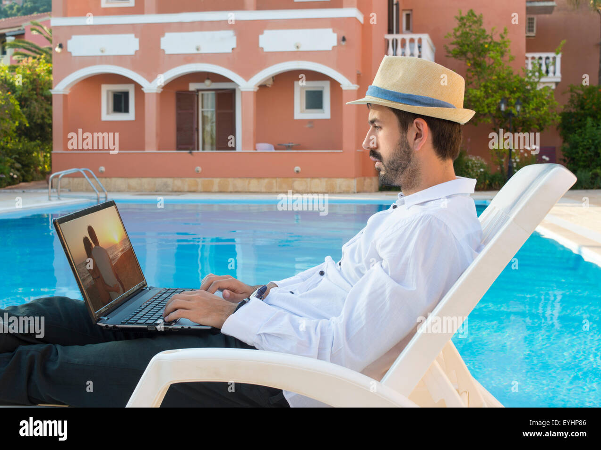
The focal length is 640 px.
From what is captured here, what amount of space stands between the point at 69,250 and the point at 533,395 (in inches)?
102

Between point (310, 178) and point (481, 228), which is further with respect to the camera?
point (310, 178)

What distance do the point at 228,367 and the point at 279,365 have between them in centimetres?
11

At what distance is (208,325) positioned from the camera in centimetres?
180

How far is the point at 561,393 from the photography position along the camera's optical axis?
3.42 meters

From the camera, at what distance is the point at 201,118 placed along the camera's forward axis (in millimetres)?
18370

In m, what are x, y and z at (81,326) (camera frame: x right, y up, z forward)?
(-0.68, -0.32, 1.99)

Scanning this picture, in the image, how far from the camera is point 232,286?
7.37 ft

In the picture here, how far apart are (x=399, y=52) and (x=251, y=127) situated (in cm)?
456

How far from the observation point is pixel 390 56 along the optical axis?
1939mm

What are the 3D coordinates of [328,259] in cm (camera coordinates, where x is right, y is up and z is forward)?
(10, -12, 224)

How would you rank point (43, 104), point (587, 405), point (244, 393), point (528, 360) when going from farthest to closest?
point (43, 104)
point (528, 360)
point (587, 405)
point (244, 393)

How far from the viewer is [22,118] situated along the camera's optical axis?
664 inches

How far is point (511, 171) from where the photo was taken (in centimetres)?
1637

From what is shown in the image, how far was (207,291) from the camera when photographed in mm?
2167

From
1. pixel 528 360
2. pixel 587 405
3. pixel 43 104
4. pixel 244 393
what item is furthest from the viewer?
pixel 43 104

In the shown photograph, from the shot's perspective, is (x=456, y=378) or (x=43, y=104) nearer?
(x=456, y=378)

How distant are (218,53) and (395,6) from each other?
5956 millimetres

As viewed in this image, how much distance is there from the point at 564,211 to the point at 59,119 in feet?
43.3

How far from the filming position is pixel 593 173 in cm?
1717

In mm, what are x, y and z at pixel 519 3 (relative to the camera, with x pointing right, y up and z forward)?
(6583, 6683, 19304)

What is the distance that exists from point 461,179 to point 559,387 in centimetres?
210

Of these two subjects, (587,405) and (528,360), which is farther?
(528,360)
